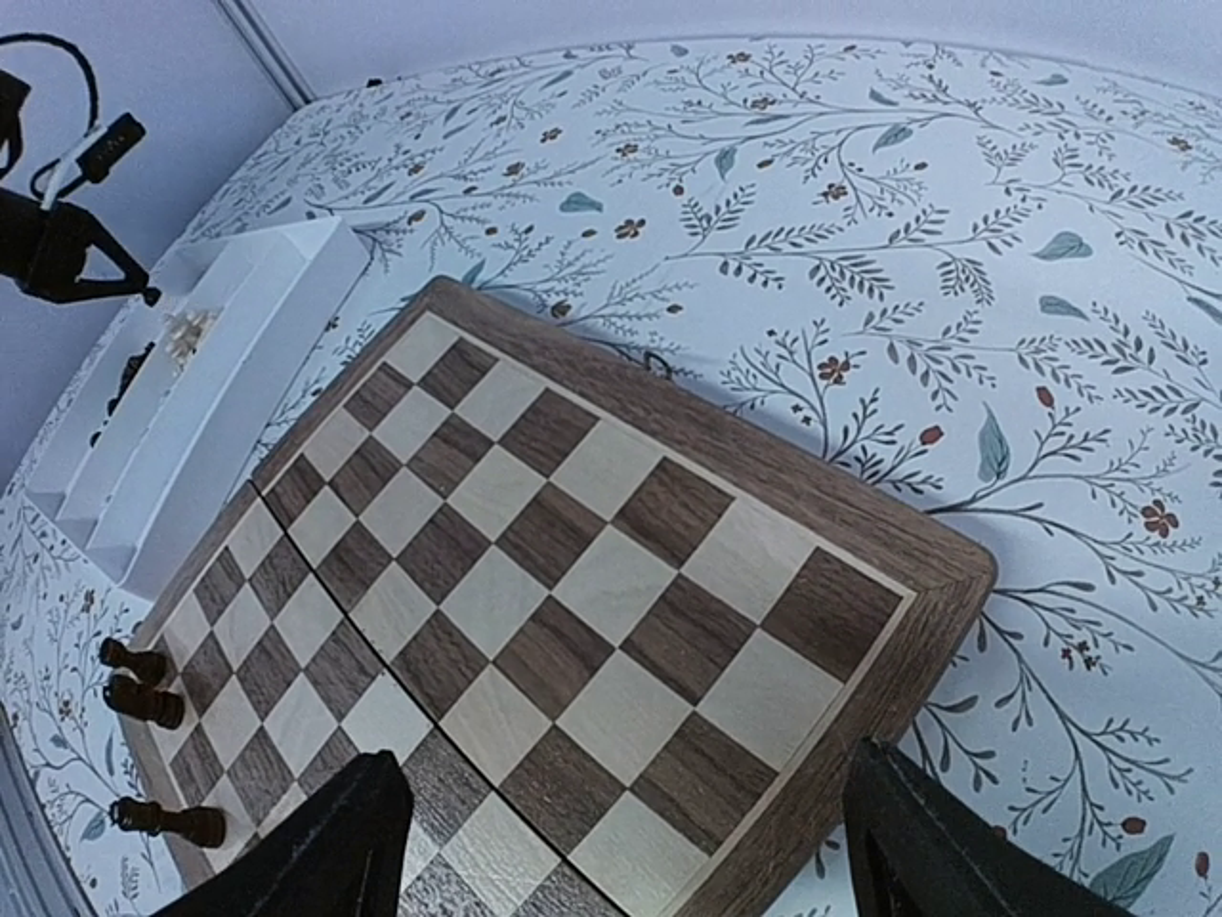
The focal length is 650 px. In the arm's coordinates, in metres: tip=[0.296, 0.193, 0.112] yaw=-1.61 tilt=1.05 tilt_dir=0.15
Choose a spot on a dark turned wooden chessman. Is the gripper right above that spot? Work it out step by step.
Dark turned wooden chessman: pixel (201, 826)
Spot straight below the gripper: (715, 803)
Error right in the image ≈ -0.194 m
Error up in the image ≈ -0.022 m
Image right, in the arm's axes = (cos(yaw), sin(yaw)) = (cos(-1.61), sin(-1.61)) = (-0.039, -0.999)
Image up, in the arm's axes = (-sin(yaw), cos(yaw)) = (0.999, -0.039)
Move = error right × image right + error up × image up = -0.194 × (-0.039, -0.999) + (-0.022) × (0.999, -0.039) = (-0.014, 0.195) m
Target = tip + move = (0.296, 0.193) + (-0.014, 0.195) = (0.282, 0.388) m
Distance to move = √((-0.014)² + 0.195²) = 0.196 m
Lined up (within 0.02 m)? 0.196 ≥ 0.02, so no
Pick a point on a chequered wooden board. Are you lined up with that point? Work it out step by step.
Chequered wooden board: pixel (482, 581)
Spot straight below the gripper: (715, 803)
Error right in the image ≈ -0.075 m
Error up in the image ≈ 0.076 m
Image right, in the arm's axes = (cos(yaw), sin(yaw)) = (cos(-1.61), sin(-1.61)) = (-0.039, -0.999)
Image up, in the arm's axes = (-sin(yaw), cos(yaw)) = (0.999, -0.039)
Move = error right × image right + error up × image up = -0.075 × (-0.039, -0.999) + 0.076 × (0.999, -0.039) = (0.079, 0.072) m
Target = tip + move = (0.296, 0.193) + (0.079, 0.072) = (0.375, 0.265) m
Distance to move = √(0.079² + 0.072²) = 0.107 m
Lined up (within 0.02 m)? 0.107 ≥ 0.02, so no
